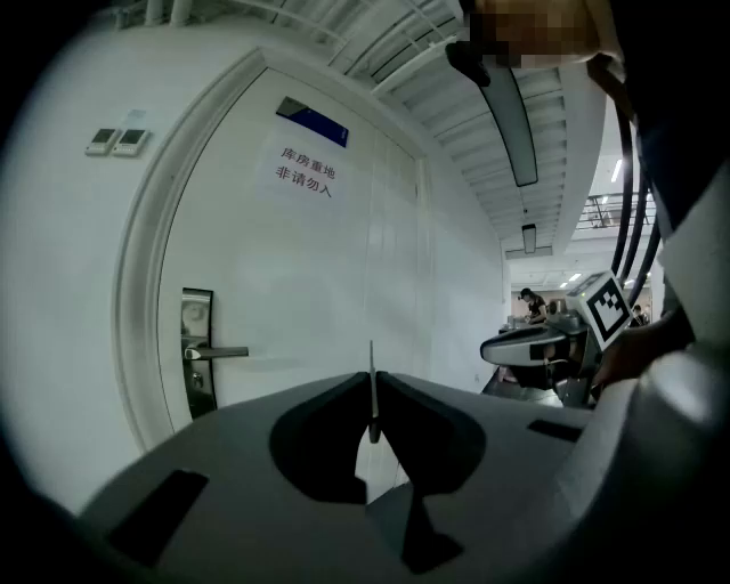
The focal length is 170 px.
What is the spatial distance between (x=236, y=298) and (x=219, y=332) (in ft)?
0.296

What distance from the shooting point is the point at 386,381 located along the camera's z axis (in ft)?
0.291

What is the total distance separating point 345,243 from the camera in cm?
55.0

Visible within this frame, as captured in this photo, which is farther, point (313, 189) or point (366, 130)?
point (366, 130)

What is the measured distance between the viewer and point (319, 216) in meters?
0.493

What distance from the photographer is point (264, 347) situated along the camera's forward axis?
0.384 m

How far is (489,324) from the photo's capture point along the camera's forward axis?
1717mm

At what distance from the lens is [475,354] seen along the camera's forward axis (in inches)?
54.00

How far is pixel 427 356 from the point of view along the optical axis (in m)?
0.840

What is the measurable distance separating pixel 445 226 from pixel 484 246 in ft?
3.246

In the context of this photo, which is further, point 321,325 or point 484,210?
point 484,210

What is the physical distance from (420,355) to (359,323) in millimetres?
418

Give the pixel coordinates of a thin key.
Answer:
[373, 389]

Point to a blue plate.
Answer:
(310, 122)

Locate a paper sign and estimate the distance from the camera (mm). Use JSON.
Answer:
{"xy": [306, 175], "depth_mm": 459}

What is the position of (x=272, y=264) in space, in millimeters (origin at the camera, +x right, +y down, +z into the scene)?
(-243, -67, 406)

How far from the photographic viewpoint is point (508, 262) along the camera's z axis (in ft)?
8.488

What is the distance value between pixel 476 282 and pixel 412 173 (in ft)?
3.527

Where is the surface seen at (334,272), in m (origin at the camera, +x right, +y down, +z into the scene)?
(-0.100, -0.056, 0.523)
